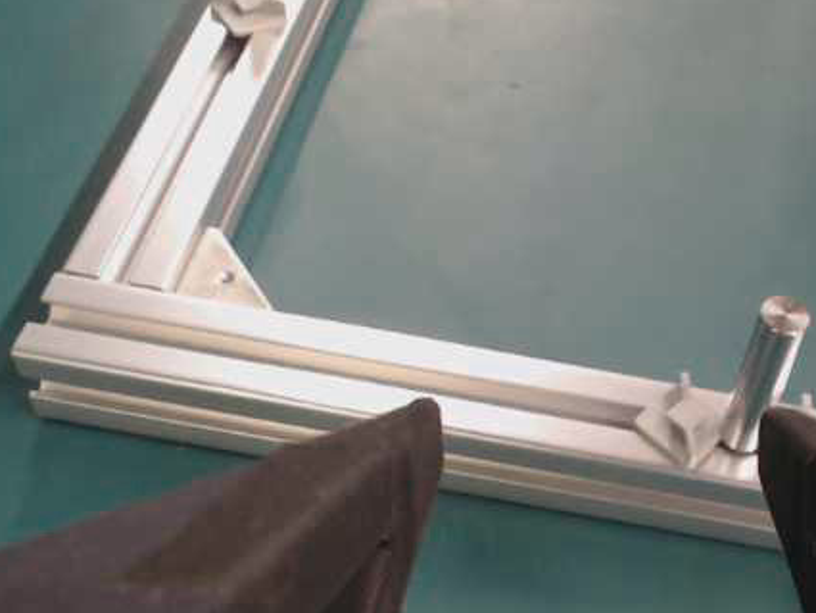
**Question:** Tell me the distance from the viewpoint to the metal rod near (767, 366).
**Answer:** 30.4 cm

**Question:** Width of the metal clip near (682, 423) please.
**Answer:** 1.9 cm

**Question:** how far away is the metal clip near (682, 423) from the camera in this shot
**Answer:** 33.2 cm

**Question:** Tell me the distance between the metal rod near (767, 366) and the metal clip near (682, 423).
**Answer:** 3.7 cm

